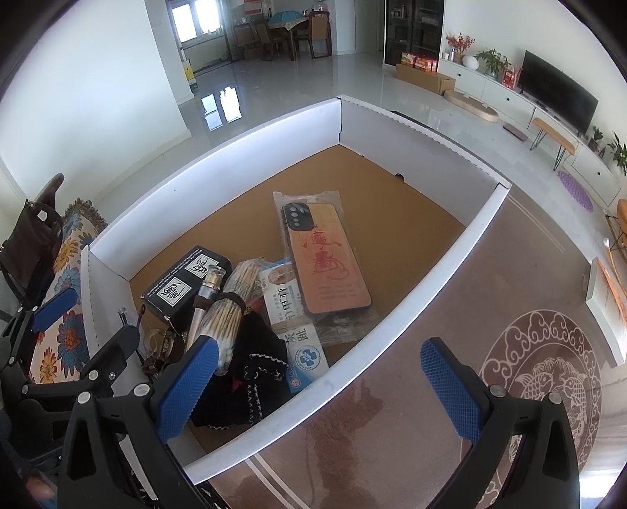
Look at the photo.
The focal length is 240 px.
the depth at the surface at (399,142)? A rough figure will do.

approx. 30 centimetres

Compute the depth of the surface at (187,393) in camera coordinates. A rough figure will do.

approx. 8 centimetres

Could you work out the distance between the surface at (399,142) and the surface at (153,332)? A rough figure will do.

approx. 39 centimetres

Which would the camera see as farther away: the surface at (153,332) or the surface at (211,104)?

the surface at (211,104)

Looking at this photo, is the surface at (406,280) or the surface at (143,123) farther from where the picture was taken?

the surface at (143,123)

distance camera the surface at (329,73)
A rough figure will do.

approx. 217 centimetres

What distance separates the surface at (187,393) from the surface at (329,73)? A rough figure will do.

approx. 317 centimetres

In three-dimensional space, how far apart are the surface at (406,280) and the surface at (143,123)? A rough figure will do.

approx. 188 centimetres

